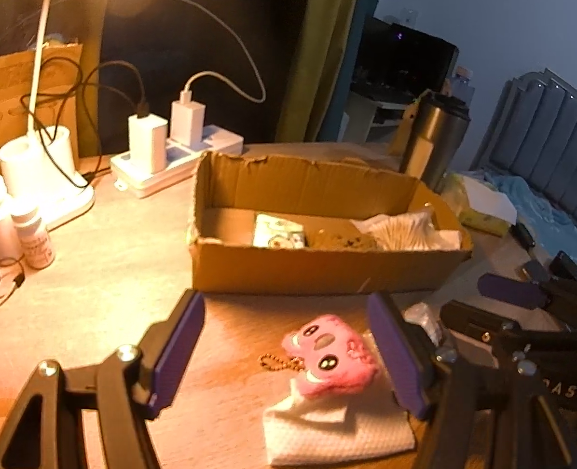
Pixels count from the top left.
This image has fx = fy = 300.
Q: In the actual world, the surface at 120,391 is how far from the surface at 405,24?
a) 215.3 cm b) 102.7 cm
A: a)
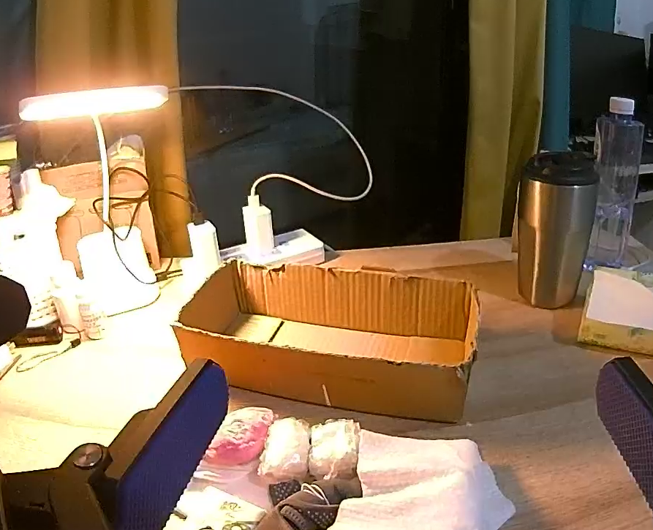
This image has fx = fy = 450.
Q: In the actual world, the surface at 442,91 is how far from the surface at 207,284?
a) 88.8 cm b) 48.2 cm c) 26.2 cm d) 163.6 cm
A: a)
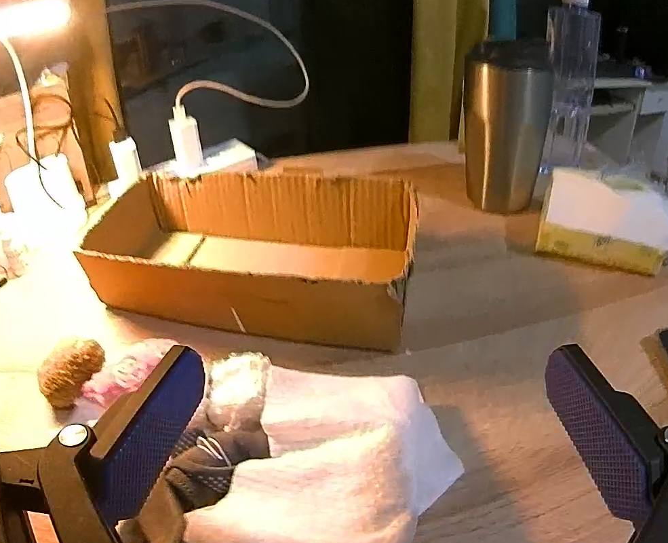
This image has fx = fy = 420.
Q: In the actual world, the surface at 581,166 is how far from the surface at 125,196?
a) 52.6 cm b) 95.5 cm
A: a)
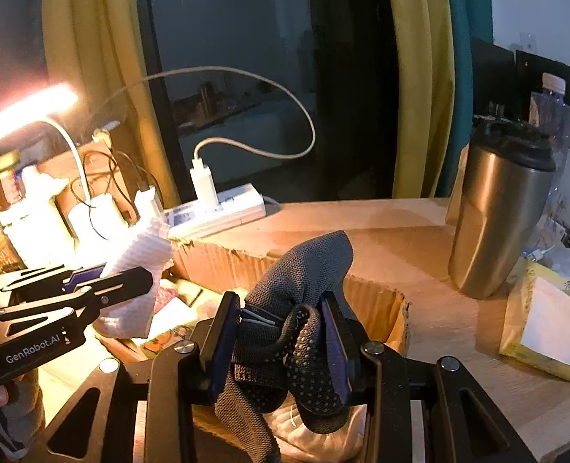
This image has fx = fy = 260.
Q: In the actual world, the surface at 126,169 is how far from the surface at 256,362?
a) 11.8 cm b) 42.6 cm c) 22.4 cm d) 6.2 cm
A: b)
